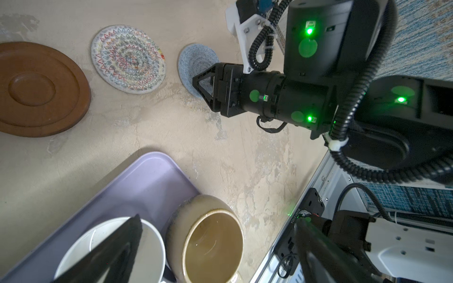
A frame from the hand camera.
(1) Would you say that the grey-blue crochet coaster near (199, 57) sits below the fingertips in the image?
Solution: No.
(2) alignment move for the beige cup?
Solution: Go 0.8 inches to the left and 6.1 inches down.
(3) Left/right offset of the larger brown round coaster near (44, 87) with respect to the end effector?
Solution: 8.5 inches to the left, more or less.
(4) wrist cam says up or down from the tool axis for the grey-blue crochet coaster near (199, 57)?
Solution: It has to go up to point at the grey-blue crochet coaster near (199, 57).
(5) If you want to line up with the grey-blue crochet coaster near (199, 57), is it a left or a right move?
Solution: Left for the grey-blue crochet coaster near (199, 57).
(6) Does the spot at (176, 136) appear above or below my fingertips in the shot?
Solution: In the shot, the spot at (176, 136) is above the fingertips.
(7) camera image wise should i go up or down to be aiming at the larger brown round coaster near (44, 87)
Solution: Nudge it up.
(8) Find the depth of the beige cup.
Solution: The depth is 9.7 inches.
